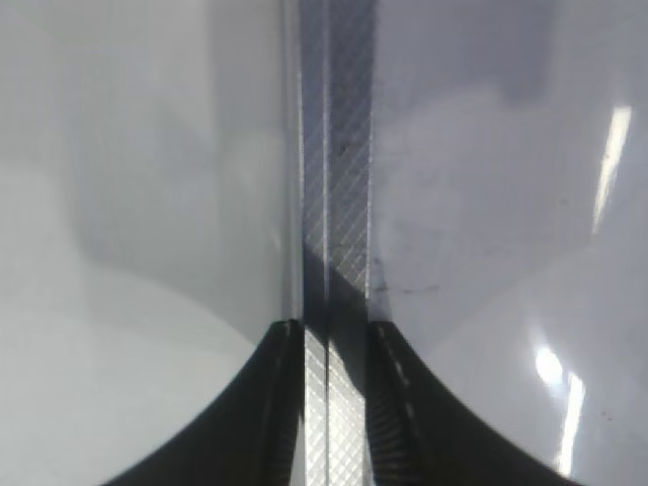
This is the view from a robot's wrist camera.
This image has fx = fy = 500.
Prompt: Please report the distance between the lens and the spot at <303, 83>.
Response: 100 millimetres

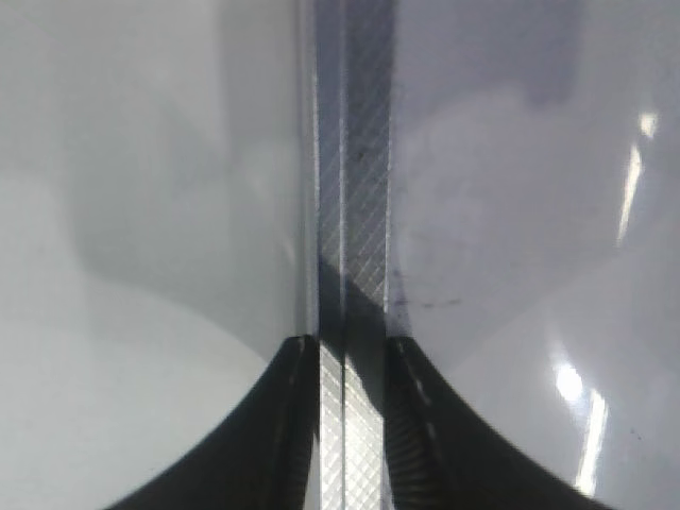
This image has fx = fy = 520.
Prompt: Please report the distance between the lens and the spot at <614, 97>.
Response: 112 millimetres

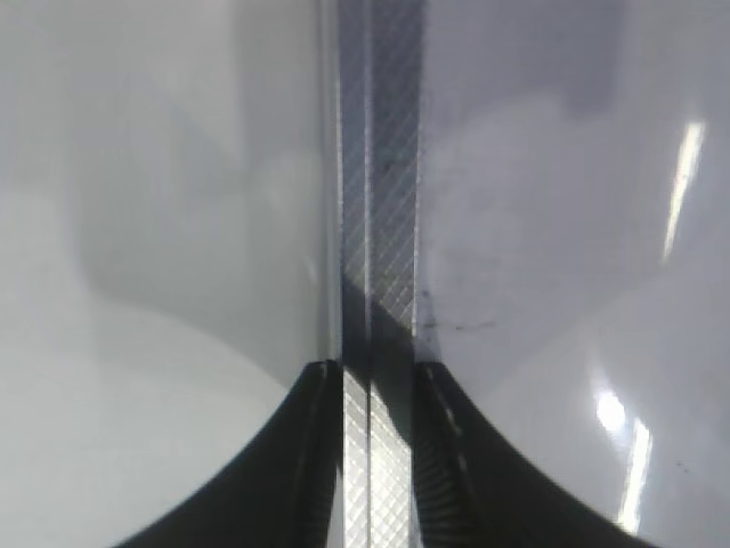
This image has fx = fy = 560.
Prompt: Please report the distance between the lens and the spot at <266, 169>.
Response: 106 millimetres

